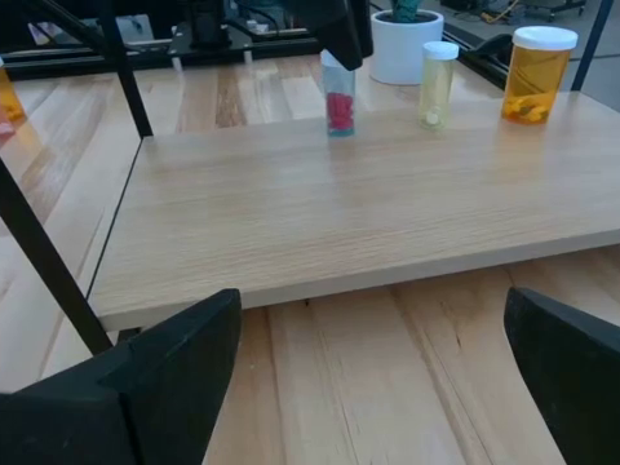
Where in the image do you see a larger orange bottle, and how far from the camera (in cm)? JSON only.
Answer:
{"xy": [537, 75], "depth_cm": 33.3}

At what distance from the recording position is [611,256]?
0.940ft

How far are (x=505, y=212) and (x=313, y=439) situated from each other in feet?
0.594

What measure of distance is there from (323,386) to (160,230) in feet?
0.449

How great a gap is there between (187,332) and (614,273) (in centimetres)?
30.2

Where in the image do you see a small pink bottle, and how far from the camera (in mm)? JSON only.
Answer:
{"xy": [341, 109], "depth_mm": 338}

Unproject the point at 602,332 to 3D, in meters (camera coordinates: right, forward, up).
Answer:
(0.054, 0.074, -0.019)

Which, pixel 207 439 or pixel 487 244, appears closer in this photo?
pixel 207 439

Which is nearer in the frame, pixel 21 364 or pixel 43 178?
pixel 21 364

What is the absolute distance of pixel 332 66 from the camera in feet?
1.027

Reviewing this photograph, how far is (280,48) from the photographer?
2.278ft

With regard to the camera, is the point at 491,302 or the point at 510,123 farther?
the point at 510,123

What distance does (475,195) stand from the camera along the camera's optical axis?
0.281 metres

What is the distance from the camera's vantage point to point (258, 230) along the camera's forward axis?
0.262 meters

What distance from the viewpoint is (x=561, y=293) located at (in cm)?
26.0

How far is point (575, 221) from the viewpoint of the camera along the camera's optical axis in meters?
0.254

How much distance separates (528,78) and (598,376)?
33.7 cm

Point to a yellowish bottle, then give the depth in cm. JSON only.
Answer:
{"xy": [438, 83], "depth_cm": 33.8}

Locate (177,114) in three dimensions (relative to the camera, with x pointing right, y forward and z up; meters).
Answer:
(-0.161, 0.521, 0.145)

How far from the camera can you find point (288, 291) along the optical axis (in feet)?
0.750
